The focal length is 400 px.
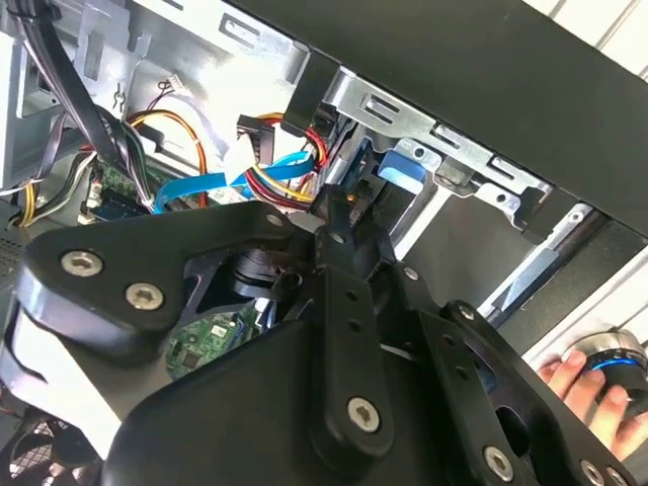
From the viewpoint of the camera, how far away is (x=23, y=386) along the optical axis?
7.5 cm

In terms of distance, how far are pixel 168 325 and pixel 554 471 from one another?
0.259ft

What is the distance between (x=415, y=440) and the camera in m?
0.071

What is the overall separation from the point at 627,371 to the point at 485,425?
385 millimetres

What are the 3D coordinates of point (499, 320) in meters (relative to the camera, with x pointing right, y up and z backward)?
(0.071, -0.032, -0.160)

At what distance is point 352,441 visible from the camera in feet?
0.189

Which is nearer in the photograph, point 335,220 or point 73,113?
point 335,220

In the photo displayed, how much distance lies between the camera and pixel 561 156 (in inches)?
4.84

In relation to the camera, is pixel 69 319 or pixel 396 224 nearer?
pixel 69 319

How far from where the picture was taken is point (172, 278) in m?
0.075

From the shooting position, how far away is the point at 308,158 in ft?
0.702

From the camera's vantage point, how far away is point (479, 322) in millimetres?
117

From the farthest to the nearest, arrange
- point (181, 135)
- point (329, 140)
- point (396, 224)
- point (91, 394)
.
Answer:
1. point (181, 135)
2. point (329, 140)
3. point (396, 224)
4. point (91, 394)

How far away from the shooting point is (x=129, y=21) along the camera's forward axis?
0.216m

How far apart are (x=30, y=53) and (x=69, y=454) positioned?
1.052 ft

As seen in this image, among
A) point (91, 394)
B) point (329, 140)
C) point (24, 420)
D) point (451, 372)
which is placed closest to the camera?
point (91, 394)

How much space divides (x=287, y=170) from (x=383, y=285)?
98mm

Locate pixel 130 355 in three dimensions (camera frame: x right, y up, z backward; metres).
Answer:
(-0.032, -0.019, -0.066)

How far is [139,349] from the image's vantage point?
0.065 meters

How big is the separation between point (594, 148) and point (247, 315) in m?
0.307

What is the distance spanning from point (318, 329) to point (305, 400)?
0.62 inches

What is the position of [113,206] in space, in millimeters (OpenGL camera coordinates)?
(-162, 27, -310)
